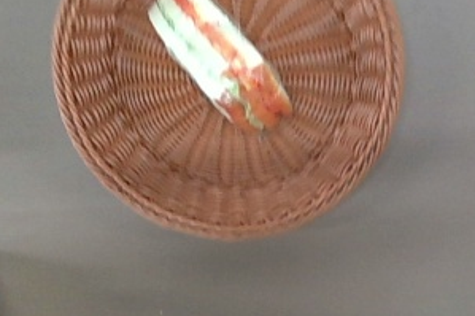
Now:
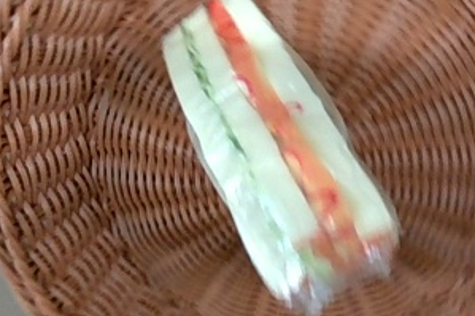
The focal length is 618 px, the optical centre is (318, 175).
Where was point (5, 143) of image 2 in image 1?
[72, 77]
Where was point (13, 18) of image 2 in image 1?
[71, 6]
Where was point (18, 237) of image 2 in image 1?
[84, 129]
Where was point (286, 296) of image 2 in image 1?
[219, 101]
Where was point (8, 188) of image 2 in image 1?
[77, 102]
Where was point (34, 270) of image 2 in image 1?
[94, 147]
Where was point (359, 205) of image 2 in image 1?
[247, 56]
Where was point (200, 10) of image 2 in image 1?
out of view
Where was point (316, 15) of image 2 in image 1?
out of view
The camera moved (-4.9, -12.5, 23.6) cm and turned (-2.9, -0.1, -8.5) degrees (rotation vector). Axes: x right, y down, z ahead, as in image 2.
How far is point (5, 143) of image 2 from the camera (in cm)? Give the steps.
Match in image 1: (72, 77)
Lens distortion: small
Corrected for the turn = (72, 77) rotated by (2.9, 0.1, 8.5) degrees = (90, 9)
Shift in y = 9 - 143 = -134 px
Pixels from centre = 9 - 175 = -166 px
Depth = (focal length × move down - pixels from centre × move ahead) / shift = (618 × (-12.5) - (-166) × 23.6) / (-134) = (-7725 - (-3917.6)) / (-134) = -3807.4 / (-134) = 28.4 cm
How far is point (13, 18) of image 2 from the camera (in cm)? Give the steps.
Match in image 1: (71, 6)
Lens distortion: small
Corrected for the turn = (71, 6) rotated by (2.9, 0.1, 8.5) degrees = (99, -63)
Shift in x = 99 - 13 = 86 px
Pixels from centre = 99 - 318 = -219 px
Depth = (focal length × move right - pixels from centre × move ahead) / shift = (618 × (-4.9) - (-219) × 23.6) / 86 = (-3028.2 - (-5168.4)) / 86 = 2140.2 / 86 = 24.9 cm
